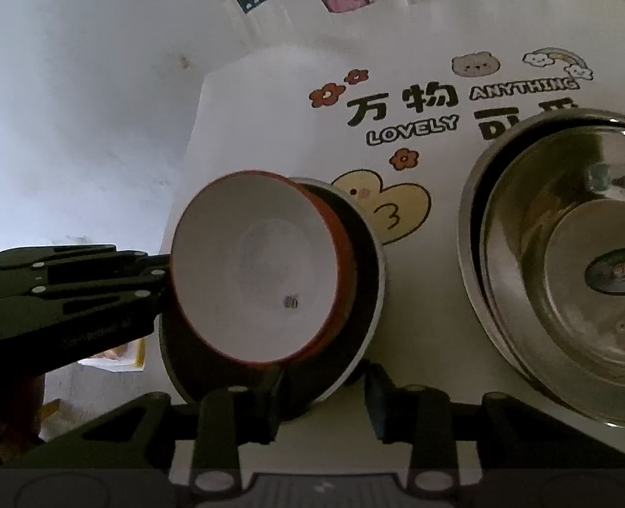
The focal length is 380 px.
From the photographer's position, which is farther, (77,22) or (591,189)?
(77,22)

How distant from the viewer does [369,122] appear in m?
0.262

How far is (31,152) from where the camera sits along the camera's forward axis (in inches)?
19.36

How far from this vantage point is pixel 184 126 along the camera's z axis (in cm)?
48.8

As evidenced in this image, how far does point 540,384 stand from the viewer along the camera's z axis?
120 mm

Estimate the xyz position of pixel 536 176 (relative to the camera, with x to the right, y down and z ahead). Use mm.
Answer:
(116, -42, 168)

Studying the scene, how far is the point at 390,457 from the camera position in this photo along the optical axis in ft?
0.527

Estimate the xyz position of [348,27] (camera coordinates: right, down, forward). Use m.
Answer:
(0.035, -0.235, 0.334)

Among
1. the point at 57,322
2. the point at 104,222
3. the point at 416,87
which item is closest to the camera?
the point at 57,322

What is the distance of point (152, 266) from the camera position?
195mm

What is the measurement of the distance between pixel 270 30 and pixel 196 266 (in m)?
0.326

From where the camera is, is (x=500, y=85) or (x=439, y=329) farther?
(x=500, y=85)

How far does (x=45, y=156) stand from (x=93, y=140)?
11.8 centimetres

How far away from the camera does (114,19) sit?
323 mm

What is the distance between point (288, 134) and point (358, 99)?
0.063m

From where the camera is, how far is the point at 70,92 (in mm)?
405

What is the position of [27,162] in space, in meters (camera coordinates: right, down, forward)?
(-0.510, -0.175, 0.514)

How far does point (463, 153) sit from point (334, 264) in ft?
0.457

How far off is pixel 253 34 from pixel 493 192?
0.332m

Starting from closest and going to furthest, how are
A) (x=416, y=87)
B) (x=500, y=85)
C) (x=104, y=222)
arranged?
(x=500, y=85) < (x=416, y=87) < (x=104, y=222)

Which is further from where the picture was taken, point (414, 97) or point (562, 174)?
point (414, 97)

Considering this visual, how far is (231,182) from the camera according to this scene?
146 millimetres

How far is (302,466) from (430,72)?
28.9 centimetres
